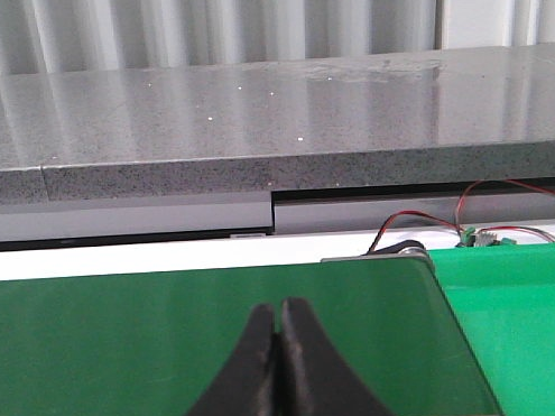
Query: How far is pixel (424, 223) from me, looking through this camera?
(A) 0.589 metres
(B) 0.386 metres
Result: (A) 0.589 metres
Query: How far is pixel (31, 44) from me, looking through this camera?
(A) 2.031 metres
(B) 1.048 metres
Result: (B) 1.048 metres
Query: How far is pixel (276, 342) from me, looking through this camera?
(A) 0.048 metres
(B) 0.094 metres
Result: (B) 0.094 metres
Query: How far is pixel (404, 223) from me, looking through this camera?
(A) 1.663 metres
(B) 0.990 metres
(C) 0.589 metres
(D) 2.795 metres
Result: (C) 0.589 metres
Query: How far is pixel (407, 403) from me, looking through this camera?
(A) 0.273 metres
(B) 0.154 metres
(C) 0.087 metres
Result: (A) 0.273 metres
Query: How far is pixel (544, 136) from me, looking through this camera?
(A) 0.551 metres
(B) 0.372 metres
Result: (A) 0.551 metres
